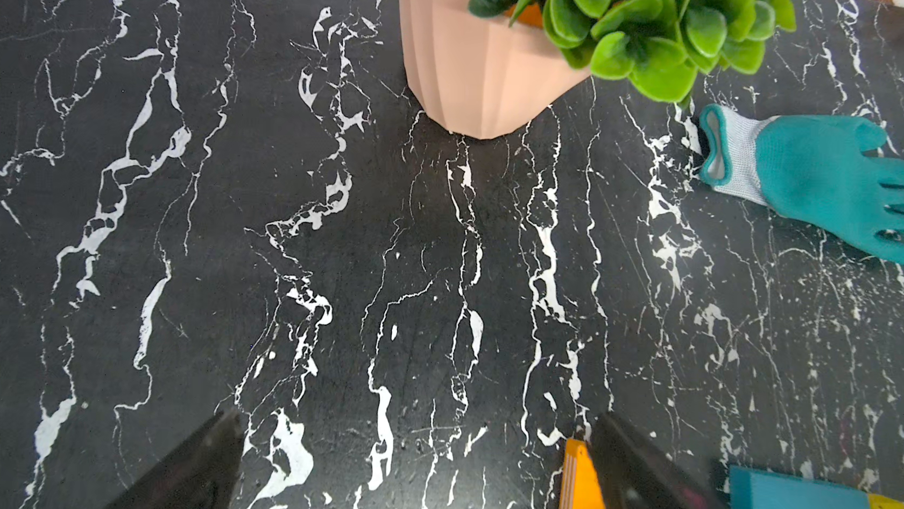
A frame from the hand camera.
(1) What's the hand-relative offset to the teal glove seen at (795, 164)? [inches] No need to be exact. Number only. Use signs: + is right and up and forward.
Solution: (11, 0, 8)
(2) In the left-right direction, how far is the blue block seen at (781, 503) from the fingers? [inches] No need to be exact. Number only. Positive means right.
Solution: 9
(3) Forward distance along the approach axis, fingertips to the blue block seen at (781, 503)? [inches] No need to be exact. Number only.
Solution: 3
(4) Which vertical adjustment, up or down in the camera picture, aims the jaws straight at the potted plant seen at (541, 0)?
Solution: up
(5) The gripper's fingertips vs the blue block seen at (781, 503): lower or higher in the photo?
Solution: higher
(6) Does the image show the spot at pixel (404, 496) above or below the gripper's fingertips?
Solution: below
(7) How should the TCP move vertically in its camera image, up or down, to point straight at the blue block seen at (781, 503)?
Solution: down
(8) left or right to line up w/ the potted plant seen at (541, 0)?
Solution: right
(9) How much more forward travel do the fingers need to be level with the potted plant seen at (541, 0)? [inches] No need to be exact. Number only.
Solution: 4
